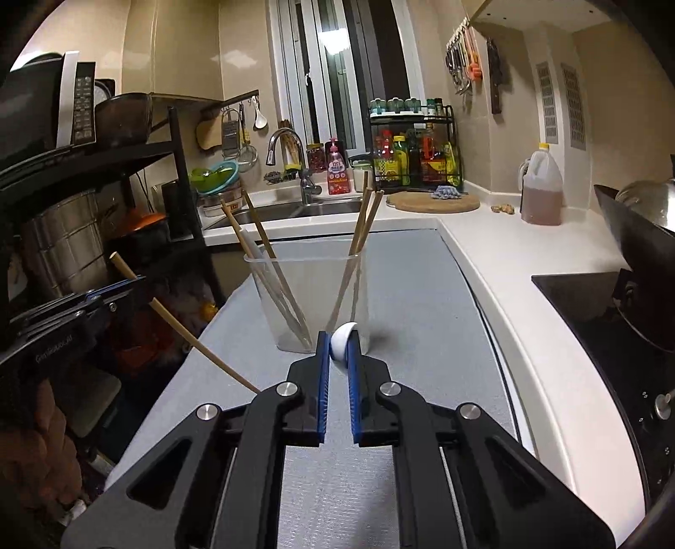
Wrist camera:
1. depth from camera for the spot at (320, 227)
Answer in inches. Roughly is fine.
about 31 inches
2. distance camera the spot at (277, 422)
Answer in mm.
about 65 millimetres
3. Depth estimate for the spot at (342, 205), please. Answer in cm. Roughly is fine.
about 115 centimetres
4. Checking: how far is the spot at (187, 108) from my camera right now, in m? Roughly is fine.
about 1.03 metres
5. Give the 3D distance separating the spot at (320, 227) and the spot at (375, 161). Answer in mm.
about 526 millimetres
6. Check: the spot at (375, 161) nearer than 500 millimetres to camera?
no
